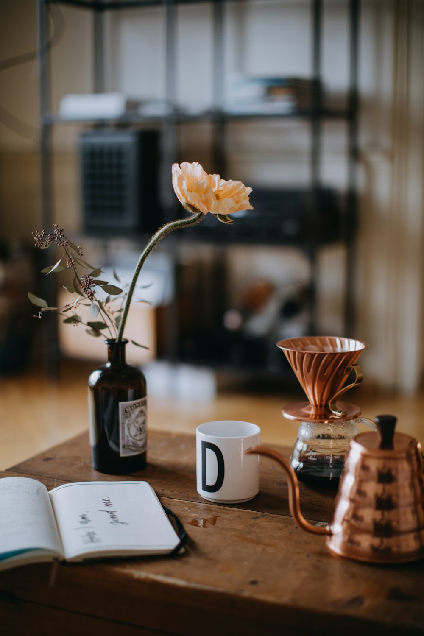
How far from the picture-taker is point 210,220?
3.05 m

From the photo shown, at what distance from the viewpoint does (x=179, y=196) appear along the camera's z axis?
1063 millimetres

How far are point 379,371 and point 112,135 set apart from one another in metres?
1.58

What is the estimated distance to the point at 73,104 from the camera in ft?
10.5

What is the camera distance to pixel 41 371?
3.60 m

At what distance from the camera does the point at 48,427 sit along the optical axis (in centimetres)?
276

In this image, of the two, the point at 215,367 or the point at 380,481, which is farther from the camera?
the point at 215,367

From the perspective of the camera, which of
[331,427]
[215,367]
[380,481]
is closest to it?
[380,481]

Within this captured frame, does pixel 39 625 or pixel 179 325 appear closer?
pixel 39 625

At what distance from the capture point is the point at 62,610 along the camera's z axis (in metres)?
0.93

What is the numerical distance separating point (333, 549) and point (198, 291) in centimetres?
266

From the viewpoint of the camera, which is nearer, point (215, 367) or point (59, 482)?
point (59, 482)

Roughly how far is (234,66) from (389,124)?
0.80 metres

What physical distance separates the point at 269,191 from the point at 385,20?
86cm

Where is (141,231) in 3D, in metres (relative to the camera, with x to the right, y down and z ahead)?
(-0.31, -0.38, 3.14)

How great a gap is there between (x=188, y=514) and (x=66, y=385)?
2396 mm

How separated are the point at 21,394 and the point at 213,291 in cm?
105

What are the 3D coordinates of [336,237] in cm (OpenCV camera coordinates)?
(53, -35, 306)

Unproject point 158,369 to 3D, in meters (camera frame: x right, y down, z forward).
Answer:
(-0.26, 0.24, 3.41)

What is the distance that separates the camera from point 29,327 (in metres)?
3.65

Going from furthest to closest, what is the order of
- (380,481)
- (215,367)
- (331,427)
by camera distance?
(215,367) > (331,427) > (380,481)

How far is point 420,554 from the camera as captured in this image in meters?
0.88

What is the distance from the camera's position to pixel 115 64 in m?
3.62
